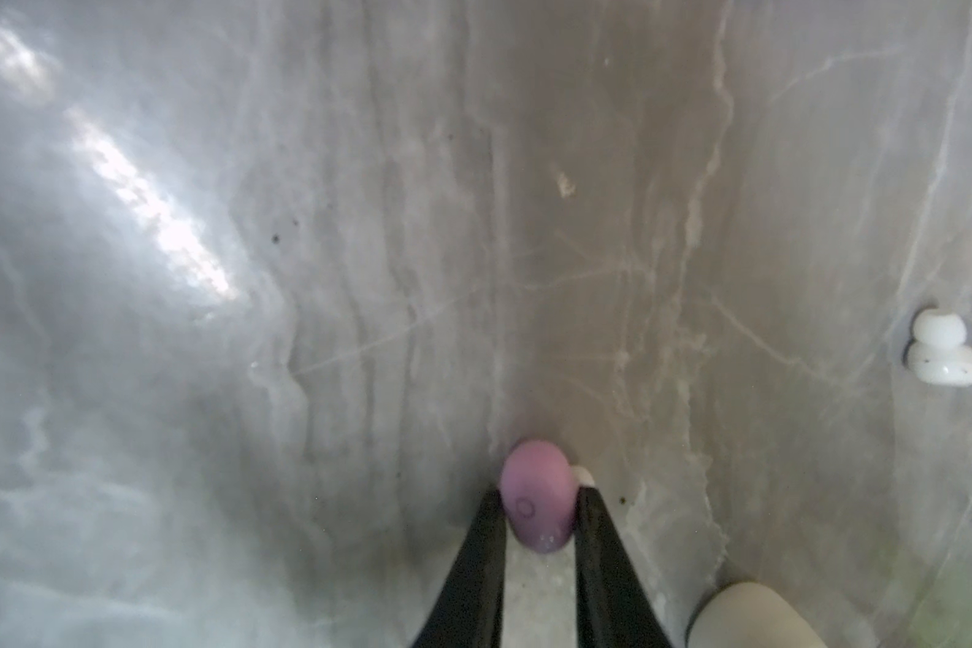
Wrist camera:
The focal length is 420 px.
- The white glossy two-lobed earbud at pixel [942, 348] won't move. To reach it, does the lilac-pink rounded plastic earbud at pixel [533, 477] go up or down in the image?
- Up.
- Would a person carrying the white glossy two-lobed earbud at pixel [942, 348] over to the lilac-pink rounded plastic earbud at pixel [533, 477] have to move it toward the right or the left side of the photo?
- Left.
- Is the lilac-pink rounded plastic earbud at pixel [533, 477] supposed to come closer to the camera or go farther from the camera to get to the white glossy two-lobed earbud at pixel [942, 348]?
- Farther.
